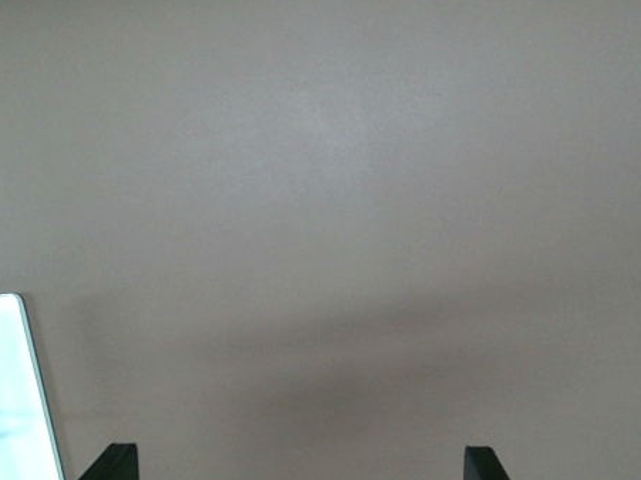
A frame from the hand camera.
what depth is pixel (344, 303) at Roughly 56.3 cm.
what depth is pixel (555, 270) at Roughly 55.2 cm.
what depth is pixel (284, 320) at Roughly 56.7 cm.
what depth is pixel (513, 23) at Roughly 53.5 cm.
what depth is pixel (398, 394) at Roughly 56.8 cm.
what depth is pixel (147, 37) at Roughly 55.1 cm.
